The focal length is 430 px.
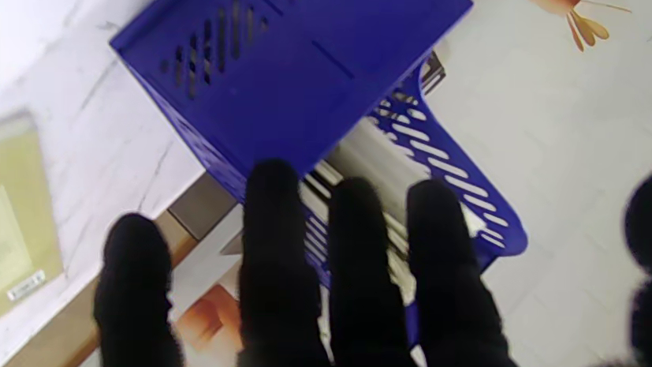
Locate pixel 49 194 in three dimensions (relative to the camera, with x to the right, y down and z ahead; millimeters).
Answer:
(-206, 8, 304)

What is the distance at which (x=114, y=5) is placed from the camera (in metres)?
0.233

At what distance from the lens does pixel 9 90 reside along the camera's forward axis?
0.699 ft

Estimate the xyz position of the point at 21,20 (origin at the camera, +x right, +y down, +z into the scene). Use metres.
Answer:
(-0.141, -0.075, 0.193)

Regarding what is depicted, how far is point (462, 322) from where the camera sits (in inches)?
3.85

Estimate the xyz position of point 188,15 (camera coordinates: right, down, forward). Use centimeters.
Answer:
(-7.8, -9.4, 24.4)

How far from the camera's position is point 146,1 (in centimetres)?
24.7

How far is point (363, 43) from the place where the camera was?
246 mm

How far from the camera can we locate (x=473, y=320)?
0.098 m

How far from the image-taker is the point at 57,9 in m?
0.206

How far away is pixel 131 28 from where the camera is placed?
237 millimetres

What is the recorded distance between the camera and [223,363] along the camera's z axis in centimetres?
56.6
